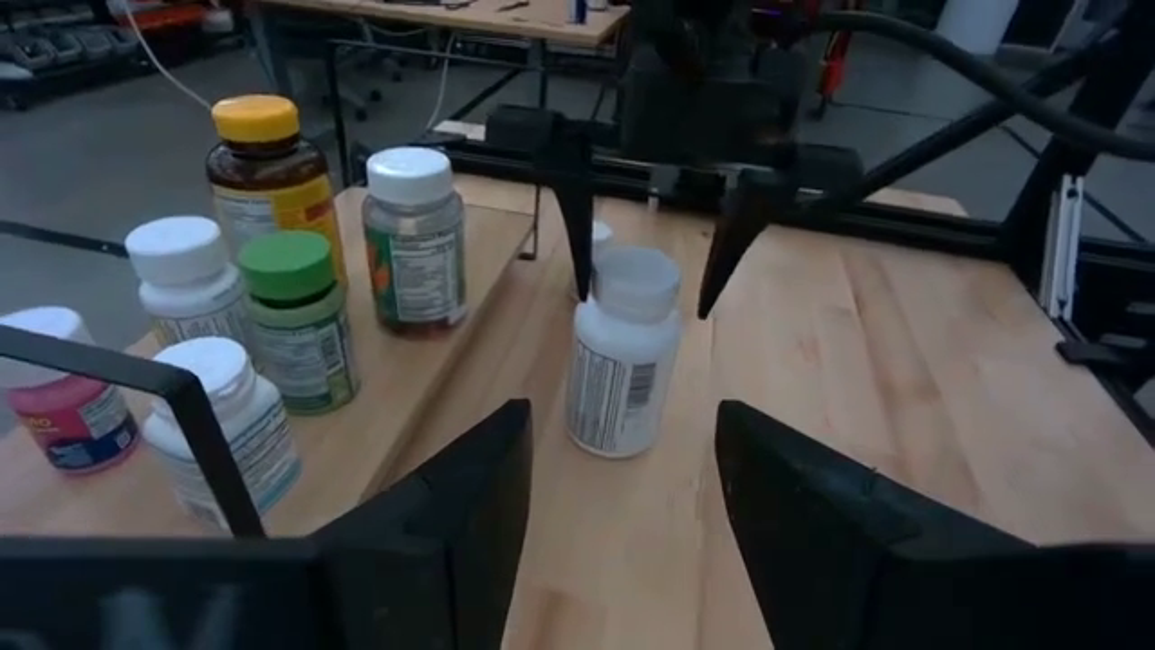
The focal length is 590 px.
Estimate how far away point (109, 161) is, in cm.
276.9
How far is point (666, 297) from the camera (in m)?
0.320
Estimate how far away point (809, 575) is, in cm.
7.4
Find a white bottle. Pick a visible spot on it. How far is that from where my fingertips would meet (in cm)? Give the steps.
Where the fingertips would meet: pixel (635, 433), depth ~ 11.0 cm
White bottle: pixel (625, 362), depth ~ 32.7 cm
Forward = object depth - fingertip depth = 32.7 - 11.0 = 21.7 cm
Right of the fingertips ~ 1.4 cm
Down from the fingertips ~ -0.2 cm
Straight-line distance = sqrt(forward**2 + right**2 + down**2) = sqrt(21.7**2 + 1.4**2 + (-0.2)**2) = 21.7 cm
